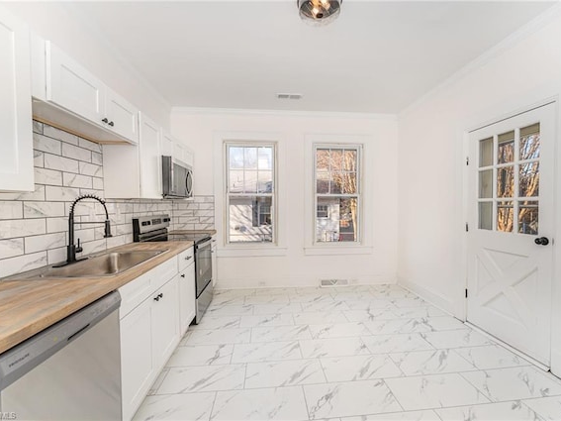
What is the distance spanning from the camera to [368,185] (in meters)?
4.10

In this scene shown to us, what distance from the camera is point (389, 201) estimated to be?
4145mm

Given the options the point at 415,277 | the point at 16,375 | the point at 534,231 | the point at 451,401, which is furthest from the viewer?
the point at 415,277

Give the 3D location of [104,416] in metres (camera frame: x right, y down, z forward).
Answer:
(-0.83, 0.97, 1.25)

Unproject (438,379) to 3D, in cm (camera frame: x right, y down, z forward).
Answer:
(116, 124, 185)

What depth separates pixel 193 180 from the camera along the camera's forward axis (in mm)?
3930

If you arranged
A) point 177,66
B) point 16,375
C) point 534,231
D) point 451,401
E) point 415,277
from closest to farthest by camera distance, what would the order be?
point 16,375 → point 451,401 → point 534,231 → point 177,66 → point 415,277

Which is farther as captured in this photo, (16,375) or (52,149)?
(52,149)

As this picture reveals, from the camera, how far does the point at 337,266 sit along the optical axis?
408 centimetres

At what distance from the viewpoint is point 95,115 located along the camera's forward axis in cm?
170

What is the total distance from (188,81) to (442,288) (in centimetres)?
390

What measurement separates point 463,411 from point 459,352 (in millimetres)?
733

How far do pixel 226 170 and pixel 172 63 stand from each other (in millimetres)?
1634

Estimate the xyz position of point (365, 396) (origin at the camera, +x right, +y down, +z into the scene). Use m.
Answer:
(0.58, 1.25, 1.72)

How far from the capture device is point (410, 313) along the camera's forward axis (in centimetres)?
296

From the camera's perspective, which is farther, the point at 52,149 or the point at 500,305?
the point at 500,305

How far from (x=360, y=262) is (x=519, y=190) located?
2.33 meters

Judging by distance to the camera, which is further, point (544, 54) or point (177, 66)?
point (177, 66)

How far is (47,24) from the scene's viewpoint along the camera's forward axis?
176cm

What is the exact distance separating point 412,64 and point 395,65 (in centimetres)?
17

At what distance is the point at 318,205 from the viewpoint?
4155 millimetres

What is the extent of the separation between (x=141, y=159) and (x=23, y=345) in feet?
5.69

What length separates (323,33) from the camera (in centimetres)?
215
